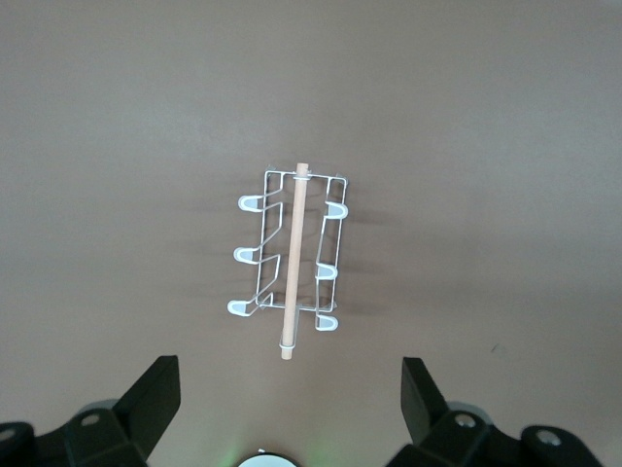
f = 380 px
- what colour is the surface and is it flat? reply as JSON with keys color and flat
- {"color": "greyish beige", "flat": true}
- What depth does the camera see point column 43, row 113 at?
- ~61.0 cm
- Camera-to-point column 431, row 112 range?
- ~60.1 cm
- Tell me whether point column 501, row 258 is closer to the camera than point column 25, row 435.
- No
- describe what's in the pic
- A white wire rack with light-tipped prongs and a wooden rod down the middle sits on a bare surface, with black gripper fingers at the bottom corners.
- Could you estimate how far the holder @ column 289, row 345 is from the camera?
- ~48.1 cm
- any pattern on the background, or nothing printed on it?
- plain, no pattern
